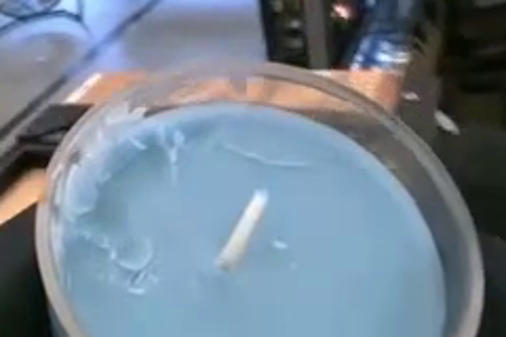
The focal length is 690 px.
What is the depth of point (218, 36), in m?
3.382
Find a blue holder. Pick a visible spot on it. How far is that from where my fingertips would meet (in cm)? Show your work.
Where the fingertips would meet: at (230, 235), depth ≈ 11.0 cm
Blue holder: at (258, 266), depth ≈ 8.4 cm
Ahead = object depth - fingertip depth = 8.4 - 11.0 = -2.6 cm
Right of the fingertips ≈ 0.1 cm
Down from the fingertips ≈ -0.1 cm
Straight-line distance = √(ahead² + right² + down²) = √((-2.6)² + 0.1² + (-0.1)²) = 2.6 cm
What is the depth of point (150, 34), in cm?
362.1
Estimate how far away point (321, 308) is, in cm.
8.1
